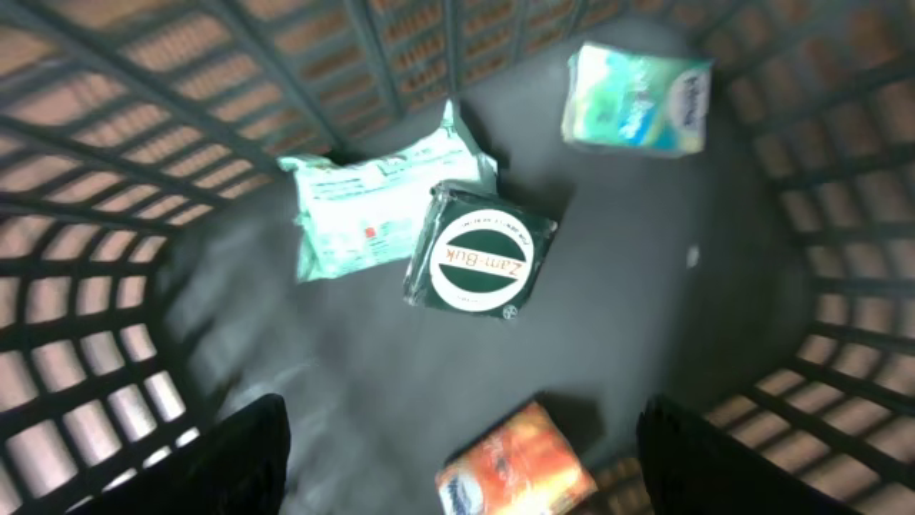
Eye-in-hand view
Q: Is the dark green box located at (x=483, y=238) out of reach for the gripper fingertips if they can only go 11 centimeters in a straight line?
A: Yep
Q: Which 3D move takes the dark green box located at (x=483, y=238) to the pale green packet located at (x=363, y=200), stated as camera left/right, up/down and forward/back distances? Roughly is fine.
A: 6 centimeters to the left, then 2 centimeters up, then 0 centimeters forward
